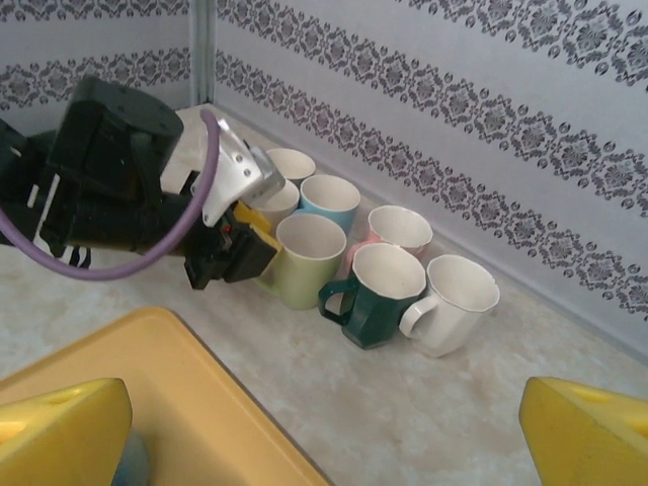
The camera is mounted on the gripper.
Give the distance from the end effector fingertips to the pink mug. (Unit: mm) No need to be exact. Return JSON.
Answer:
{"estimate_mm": 444}
